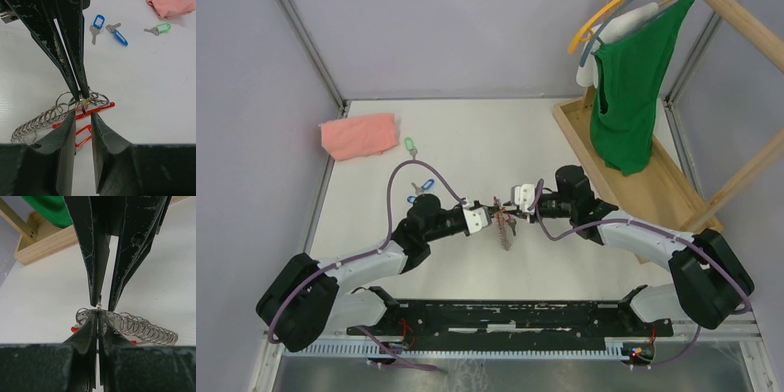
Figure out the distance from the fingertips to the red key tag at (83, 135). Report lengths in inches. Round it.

about 6 inches

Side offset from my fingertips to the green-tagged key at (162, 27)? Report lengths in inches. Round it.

right by 9 inches

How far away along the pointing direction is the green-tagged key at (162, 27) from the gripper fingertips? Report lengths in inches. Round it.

about 14 inches

